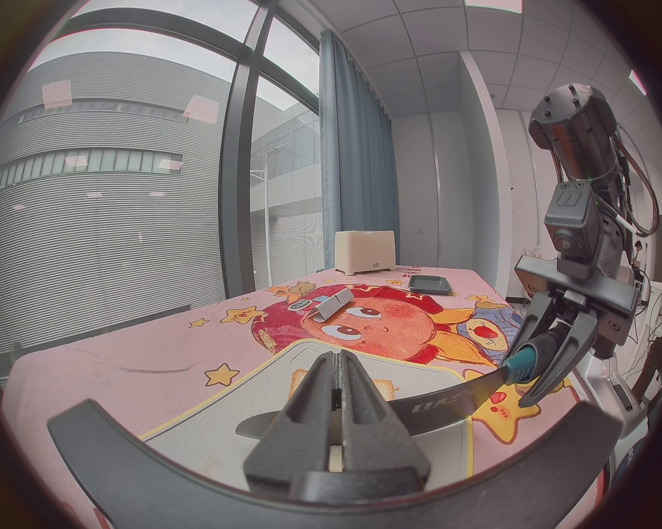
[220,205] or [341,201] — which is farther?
[341,201]

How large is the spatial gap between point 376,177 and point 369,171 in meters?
0.188

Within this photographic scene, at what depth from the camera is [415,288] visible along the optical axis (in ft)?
1.326

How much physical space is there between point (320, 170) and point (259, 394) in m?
1.302

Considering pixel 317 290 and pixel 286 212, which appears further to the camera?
pixel 286 212

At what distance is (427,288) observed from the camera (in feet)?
1.372

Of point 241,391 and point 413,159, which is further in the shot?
point 413,159

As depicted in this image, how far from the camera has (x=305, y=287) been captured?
49.5cm

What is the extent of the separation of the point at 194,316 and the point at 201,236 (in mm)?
565

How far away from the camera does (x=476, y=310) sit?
0.910 feet

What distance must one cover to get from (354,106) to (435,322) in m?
1.547

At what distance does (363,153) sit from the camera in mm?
1457

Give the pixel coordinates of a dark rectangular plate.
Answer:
(430, 284)

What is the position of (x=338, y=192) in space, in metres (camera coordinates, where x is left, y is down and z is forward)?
(-0.048, -0.451, 1.084)

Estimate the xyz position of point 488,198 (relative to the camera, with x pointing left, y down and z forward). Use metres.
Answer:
(-1.624, -0.673, 1.408)

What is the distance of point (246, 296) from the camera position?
416 mm

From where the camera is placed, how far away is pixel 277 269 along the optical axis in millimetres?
1062

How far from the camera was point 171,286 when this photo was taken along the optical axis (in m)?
0.586
